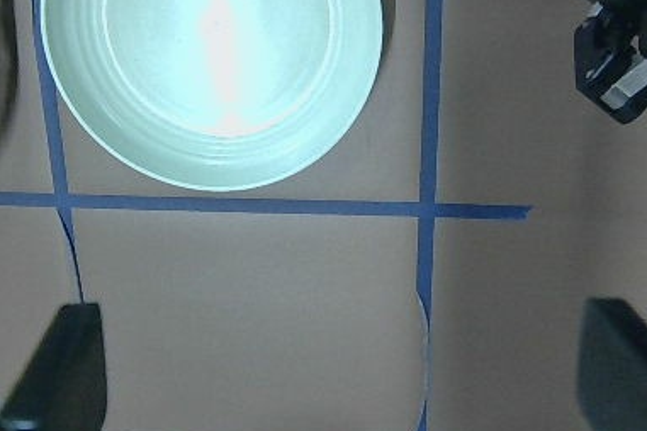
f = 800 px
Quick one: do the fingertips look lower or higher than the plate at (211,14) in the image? In the image, the fingertips appear lower than the plate at (211,14).
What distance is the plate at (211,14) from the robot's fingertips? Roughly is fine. 13 in away.
